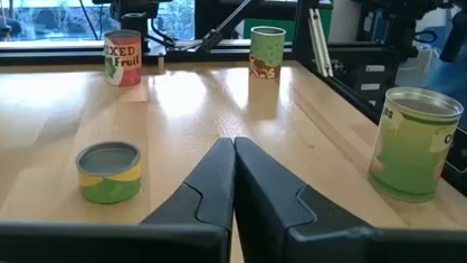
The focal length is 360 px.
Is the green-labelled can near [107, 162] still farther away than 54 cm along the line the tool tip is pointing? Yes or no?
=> no
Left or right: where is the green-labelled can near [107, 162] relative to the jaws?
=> Left, no doubt.
